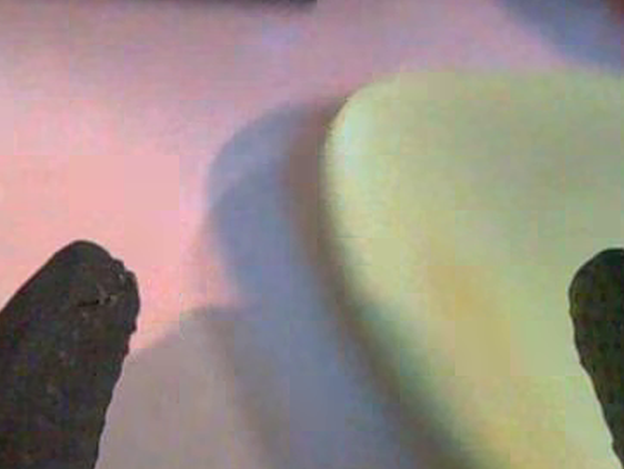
depth reading for point <54, 318>: 7.6cm
depth to point <421, 376>: 13.3cm
distance from camera to point <333, 366>: 14.6cm
depth order point <97, 321> vs point <188, 393> - farther: Point <188, 393>
depth difference (point <318, 406> farther than point <619, 375>): 4.9cm
estimated 3D distance, point <97, 321> to point <619, 375>: 6.6cm
